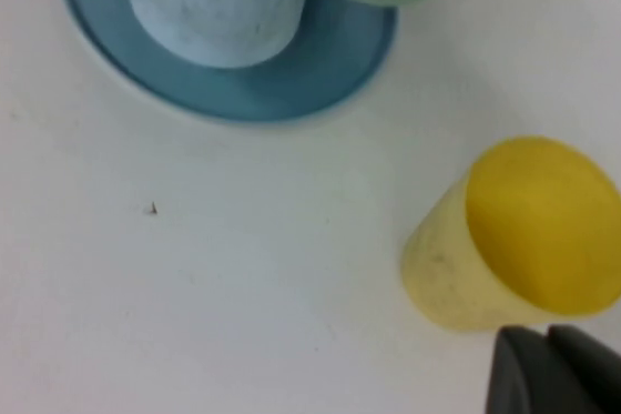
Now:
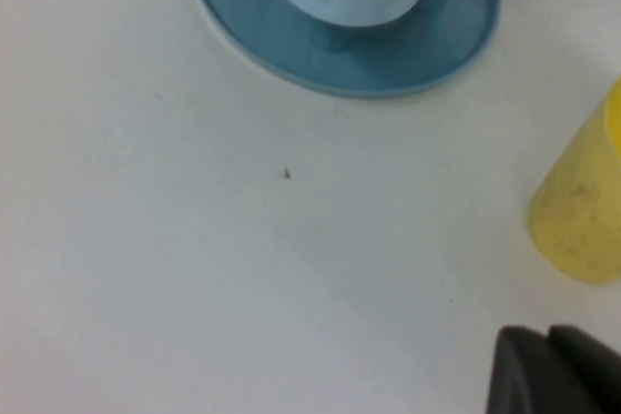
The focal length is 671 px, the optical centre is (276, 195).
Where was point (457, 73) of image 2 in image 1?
[345, 108]
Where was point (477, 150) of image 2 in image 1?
[354, 194]
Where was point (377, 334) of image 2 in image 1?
[230, 393]
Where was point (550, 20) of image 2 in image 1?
[447, 51]
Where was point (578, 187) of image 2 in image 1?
[436, 256]
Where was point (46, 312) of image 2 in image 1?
out of view
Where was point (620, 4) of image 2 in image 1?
[521, 36]
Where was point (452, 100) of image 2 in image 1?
[336, 138]
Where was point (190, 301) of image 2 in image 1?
[34, 359]
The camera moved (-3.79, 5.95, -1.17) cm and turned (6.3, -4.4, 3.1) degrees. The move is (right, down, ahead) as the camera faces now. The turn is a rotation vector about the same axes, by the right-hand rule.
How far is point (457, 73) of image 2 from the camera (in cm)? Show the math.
Same point in image 1: (345, 108)
Lens distortion: small
Corrected for the turn = (345, 108) rotated by (-6.3, 4.4, -3.1) degrees = (394, 177)
Disparity in y = 177 - 73 = 104 px
Pixels from centre = 177 - 195 = -18 px
Depth = (focal length · move down - pixels from centre · move ahead) / disparity = (671 · 5.95 - (-18) · (-1.17)) / 104 = (3992.45 - 21.06) / 104 = 3971.39 / 104 = 38.2 cm
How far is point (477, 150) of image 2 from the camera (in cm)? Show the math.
Same point in image 1: (354, 194)
Lens distortion: small
Corrected for the turn = (354, 194) rotated by (-6.3, 4.4, -3.1) degrees = (409, 263)
Disparity in y = 263 - 150 = 113 px
Pixels from centre = 263 - 195 = 68 px
Depth = (focal length · move down - pixels from centre · move ahead) / disparity = (671 · 5.95 - 68 · (-1.17)) / 113 = (3992.45 - (-79.56)) / 113 = 4072.01 / 113 = 36.0 cm
